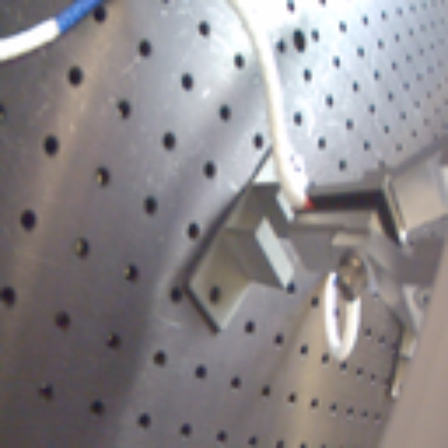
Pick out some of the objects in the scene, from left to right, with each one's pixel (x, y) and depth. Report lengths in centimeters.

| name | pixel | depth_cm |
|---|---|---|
| white cable | [12, 47] | 12.3 |
| blue and white cable | [47, 33] | 13.2 |
| gray metal bracket | [246, 250] | 18.0 |

